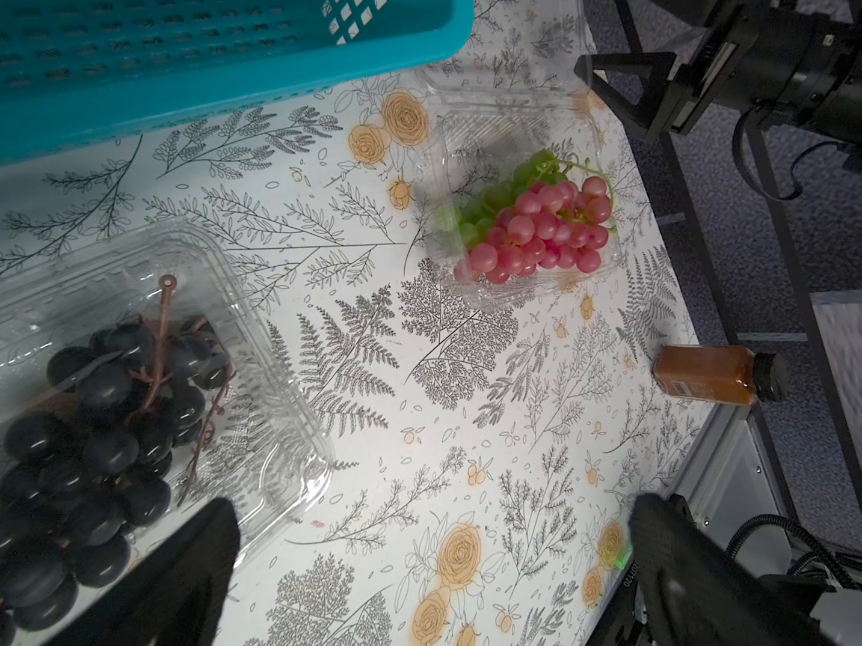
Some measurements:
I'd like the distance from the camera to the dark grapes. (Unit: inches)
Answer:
Depth: 6.4 inches.
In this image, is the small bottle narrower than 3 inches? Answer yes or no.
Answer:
yes
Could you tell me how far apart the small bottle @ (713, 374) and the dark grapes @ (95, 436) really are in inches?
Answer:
It comes to 18.9 inches.
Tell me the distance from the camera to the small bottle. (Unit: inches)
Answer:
15.8 inches, roughly.
